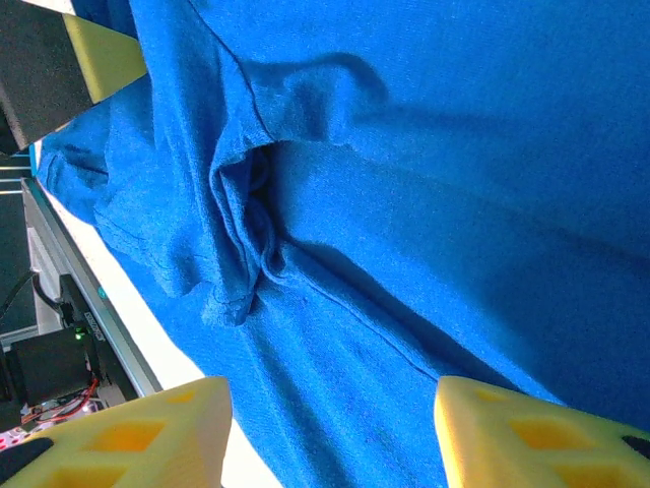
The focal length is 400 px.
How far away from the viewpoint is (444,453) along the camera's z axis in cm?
8.9

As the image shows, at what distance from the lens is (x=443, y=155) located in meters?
0.101

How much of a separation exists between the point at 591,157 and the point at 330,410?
11.9 cm

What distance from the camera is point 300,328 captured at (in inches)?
6.14

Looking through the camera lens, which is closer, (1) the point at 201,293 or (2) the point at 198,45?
(2) the point at 198,45

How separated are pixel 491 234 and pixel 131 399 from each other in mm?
340

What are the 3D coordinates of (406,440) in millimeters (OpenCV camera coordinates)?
(26, 62, 128)

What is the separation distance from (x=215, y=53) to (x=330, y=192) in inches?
2.57

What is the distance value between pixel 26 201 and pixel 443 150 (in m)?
0.635

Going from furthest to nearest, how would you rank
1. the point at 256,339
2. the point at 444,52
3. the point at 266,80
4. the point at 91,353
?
the point at 91,353 → the point at 256,339 → the point at 266,80 → the point at 444,52

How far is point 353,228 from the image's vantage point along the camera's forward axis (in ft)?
0.421

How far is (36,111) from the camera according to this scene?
163 mm

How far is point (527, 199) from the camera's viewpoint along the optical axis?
8.9cm

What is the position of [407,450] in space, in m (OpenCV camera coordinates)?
(0.026, 0.066, 0.128)

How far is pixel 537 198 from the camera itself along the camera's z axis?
0.288 ft

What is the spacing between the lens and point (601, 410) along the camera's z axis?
3.43 inches

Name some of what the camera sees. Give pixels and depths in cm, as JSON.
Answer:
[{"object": "t-shirt", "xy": [406, 203], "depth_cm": 11.2}]

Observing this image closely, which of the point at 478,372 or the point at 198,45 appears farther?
the point at 198,45
